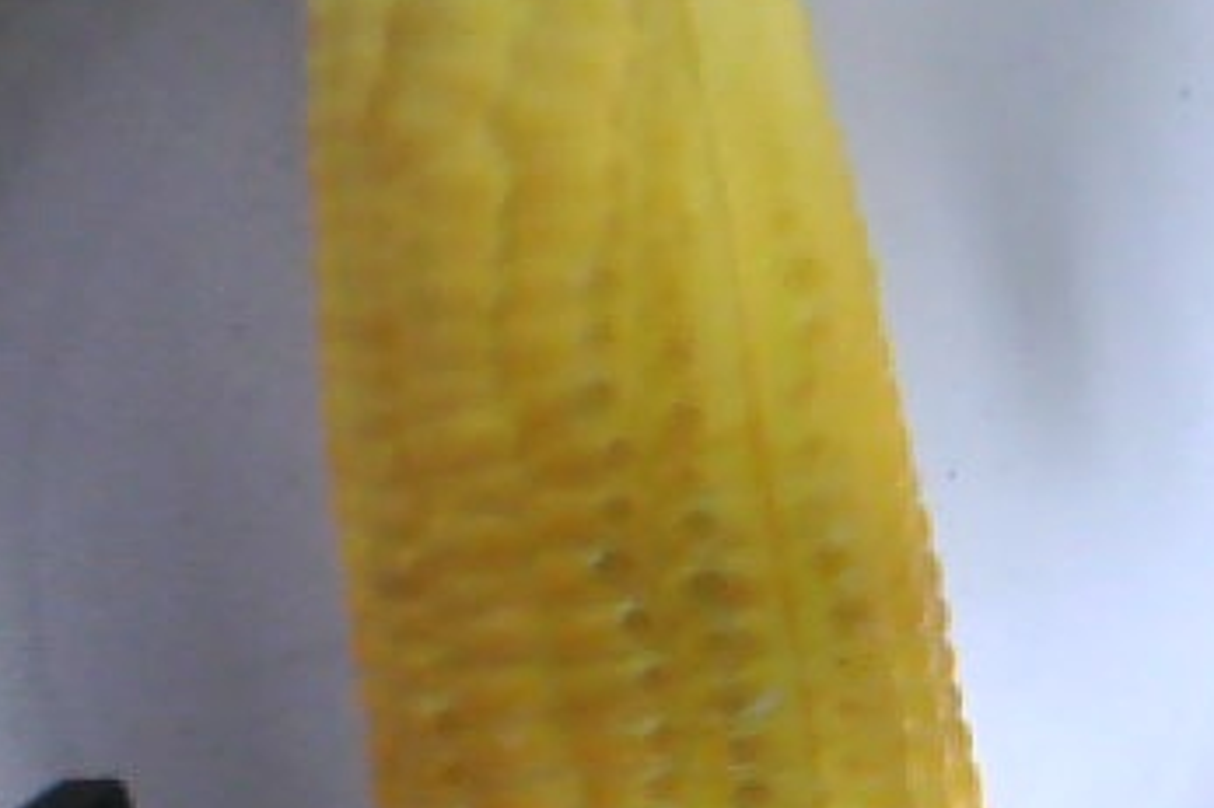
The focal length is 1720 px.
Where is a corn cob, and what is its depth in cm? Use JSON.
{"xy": [680, 799], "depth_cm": 11.0}
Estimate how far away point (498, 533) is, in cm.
11.0
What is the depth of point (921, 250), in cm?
16.7
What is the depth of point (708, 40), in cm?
11.2
